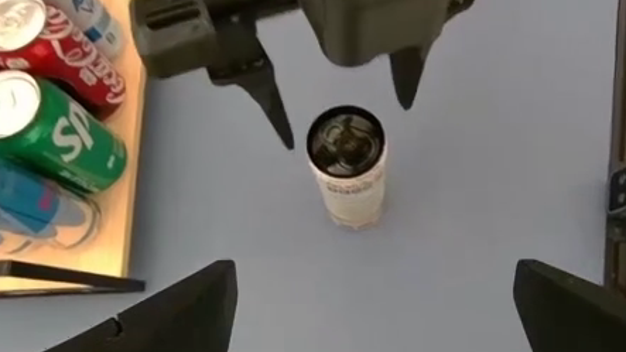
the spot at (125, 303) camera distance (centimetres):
45.8
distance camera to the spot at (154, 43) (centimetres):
19.7
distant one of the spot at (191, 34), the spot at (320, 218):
spot at (320, 218)
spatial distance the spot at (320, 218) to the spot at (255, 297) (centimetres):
10.1
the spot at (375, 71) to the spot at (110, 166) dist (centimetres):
28.7
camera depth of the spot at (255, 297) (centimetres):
44.5
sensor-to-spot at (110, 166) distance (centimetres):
42.4
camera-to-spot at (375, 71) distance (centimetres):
50.9
